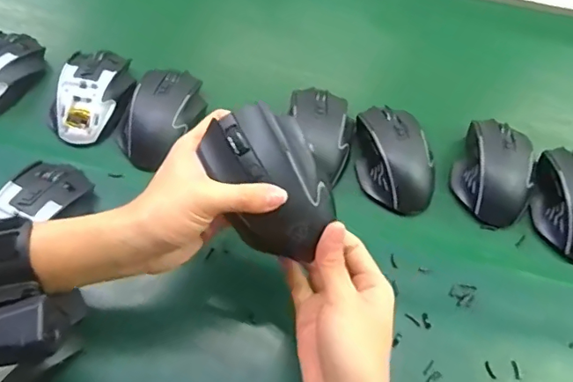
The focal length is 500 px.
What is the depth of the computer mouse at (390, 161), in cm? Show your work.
Edge pixels: (395, 109), (396, 214)
True span ≈ 10.3 cm
Span in pixels = √((396 − 395)² + (214 − 109)²) = 105 px
Distance = focal length × true span ÷ span in pixels = 500 × 10.3 ÷ 105 = 49.0 cm
